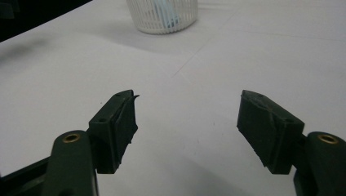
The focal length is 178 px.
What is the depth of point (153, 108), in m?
0.187
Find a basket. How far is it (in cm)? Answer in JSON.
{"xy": [162, 15], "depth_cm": 27.8}
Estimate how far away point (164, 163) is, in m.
0.142
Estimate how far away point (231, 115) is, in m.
0.163
